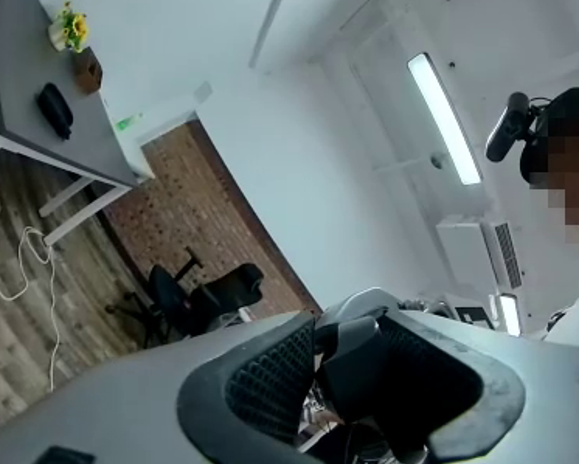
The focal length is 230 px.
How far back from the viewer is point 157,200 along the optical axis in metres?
2.406

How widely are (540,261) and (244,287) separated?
3.186 meters

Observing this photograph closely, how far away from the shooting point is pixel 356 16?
5.721 ft

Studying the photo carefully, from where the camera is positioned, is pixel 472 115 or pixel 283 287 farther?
pixel 283 287

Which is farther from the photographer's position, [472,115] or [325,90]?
[325,90]

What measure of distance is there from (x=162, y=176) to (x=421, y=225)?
3.191 meters

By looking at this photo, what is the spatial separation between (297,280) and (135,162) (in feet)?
6.798

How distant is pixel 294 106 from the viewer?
8.381ft

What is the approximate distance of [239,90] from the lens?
2368mm

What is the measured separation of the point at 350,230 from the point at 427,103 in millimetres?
1773

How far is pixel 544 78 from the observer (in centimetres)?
90.9

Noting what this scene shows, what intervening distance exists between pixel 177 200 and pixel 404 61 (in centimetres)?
274.5

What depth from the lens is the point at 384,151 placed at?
262.3cm

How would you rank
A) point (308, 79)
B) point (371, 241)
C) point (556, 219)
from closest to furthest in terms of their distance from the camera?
1. point (556, 219)
2. point (308, 79)
3. point (371, 241)

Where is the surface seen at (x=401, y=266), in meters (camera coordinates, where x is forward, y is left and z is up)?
(3.198, -1.611, -0.539)

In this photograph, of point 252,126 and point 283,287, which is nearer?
point 252,126

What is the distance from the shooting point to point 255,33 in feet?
5.443

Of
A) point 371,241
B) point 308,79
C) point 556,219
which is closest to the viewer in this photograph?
point 556,219

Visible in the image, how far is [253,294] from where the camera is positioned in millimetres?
2226

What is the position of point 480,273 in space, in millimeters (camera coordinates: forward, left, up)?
(2003, -2002, -522)

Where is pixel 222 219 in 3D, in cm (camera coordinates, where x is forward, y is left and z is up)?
(261.7, 73.1, 12.8)

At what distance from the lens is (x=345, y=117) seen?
2751mm

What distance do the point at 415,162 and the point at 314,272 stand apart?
1.757 metres
